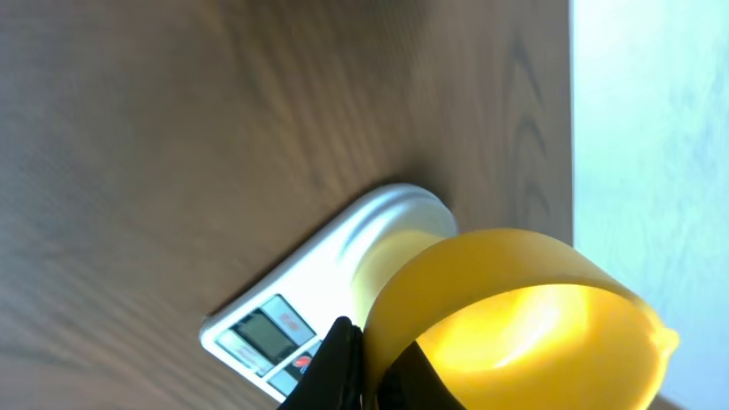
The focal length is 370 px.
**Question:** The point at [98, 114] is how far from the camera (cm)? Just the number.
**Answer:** 18.1

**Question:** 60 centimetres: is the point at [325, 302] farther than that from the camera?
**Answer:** No.

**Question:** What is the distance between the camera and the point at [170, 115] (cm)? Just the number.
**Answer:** 20.1

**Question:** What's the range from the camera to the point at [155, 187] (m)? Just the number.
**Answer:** 0.210

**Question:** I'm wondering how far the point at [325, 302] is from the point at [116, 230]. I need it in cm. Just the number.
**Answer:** 15.4

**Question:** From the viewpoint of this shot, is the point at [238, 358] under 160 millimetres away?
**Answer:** No.

